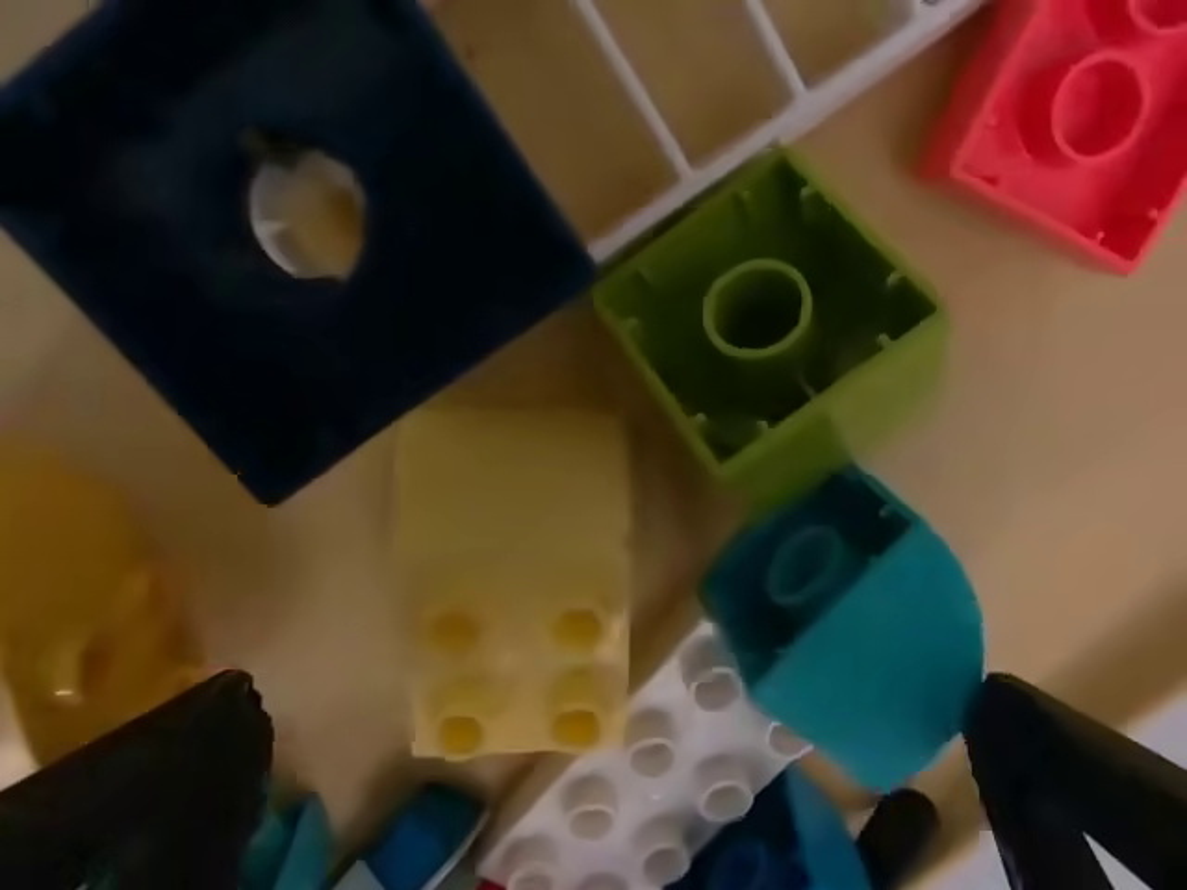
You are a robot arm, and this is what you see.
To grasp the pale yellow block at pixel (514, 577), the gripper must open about 1.2 inches.
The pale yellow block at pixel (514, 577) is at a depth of 3.8 inches.
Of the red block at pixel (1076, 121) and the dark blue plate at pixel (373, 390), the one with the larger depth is the red block.
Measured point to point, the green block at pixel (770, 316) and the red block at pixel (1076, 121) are 1.9 inches apart.
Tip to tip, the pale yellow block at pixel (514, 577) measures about 1.9 inches.
